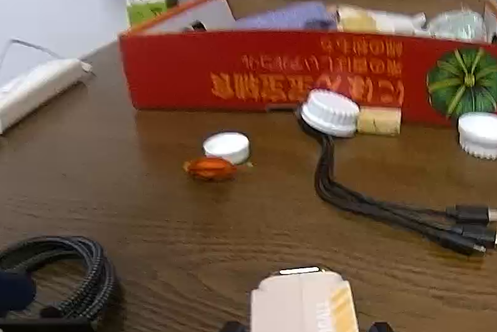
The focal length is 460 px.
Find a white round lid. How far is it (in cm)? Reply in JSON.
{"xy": [329, 111], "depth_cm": 31.0}
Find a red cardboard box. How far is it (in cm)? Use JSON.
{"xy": [176, 66], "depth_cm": 35.2}
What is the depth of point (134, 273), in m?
0.219
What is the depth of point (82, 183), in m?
0.293
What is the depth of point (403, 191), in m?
0.267
